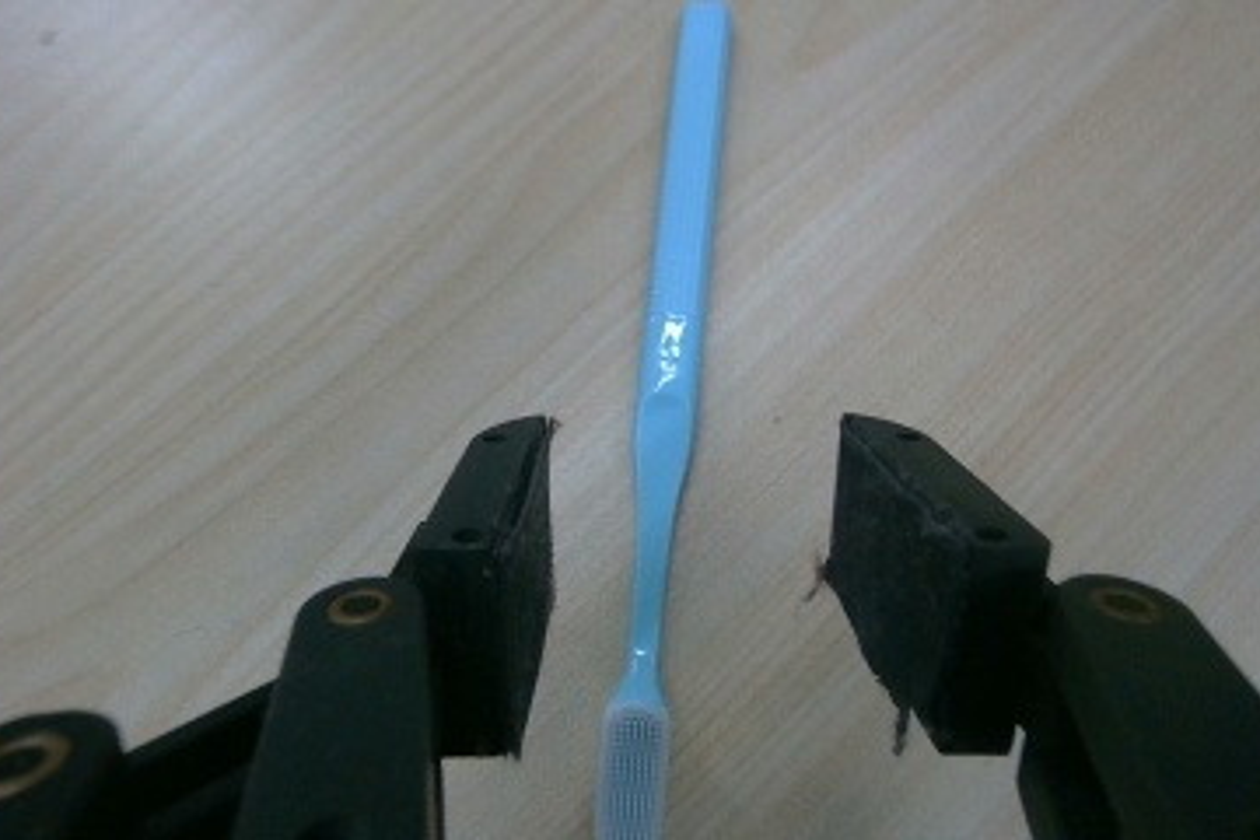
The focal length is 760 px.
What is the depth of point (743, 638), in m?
0.14
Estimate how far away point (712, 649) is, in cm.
14.3
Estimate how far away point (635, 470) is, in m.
0.15
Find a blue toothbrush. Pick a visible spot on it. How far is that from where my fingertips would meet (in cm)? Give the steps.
Where the fingertips would meet: pixel (698, 470), depth ≈ 11.4 cm
Blue toothbrush: pixel (663, 404), depth ≈ 15.5 cm
Ahead = object depth − fingertip depth = 15.5 − 11.4 = 4.1 cm
Right of the fingertips ≈ -0.4 cm
Down from the fingertips ≈ -1.1 cm
Distance = √(ahead² + right² + down²) = √(4.1² + (-0.4)² + (-1.1)²) = 4.3 cm
